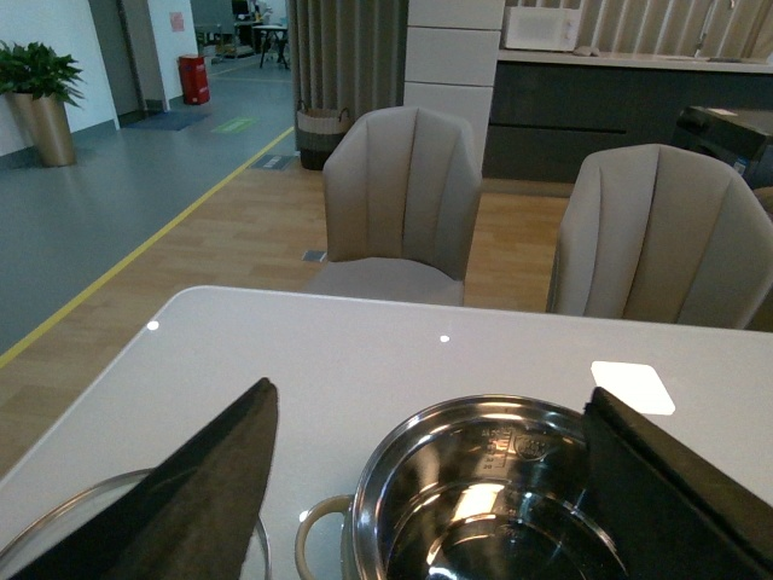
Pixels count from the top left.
[request] Project the fingertip-to-pot at (474, 489) vector onto the approach axis: how long is it? Measure in cm. No need to be exact. Return JSON.
[reply] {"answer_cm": 19}
[request] Identify whether the end effector should move up or down in the wrist image to point at the pot at (474, 489). Return JSON.
[reply] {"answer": "down"}
[request] how far is the pot at (474, 489) off the gripper centerline, left or right? Measure in cm. No need to be exact. Return JSON. Positive means right.
[reply] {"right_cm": 7}
